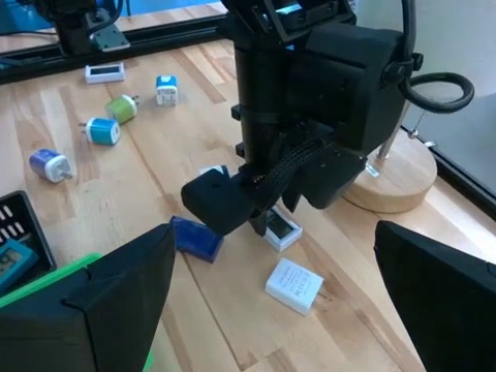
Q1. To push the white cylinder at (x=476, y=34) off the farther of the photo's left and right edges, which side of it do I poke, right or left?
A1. Right.

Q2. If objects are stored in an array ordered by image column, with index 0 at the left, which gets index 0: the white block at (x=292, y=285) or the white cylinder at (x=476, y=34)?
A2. The white block.

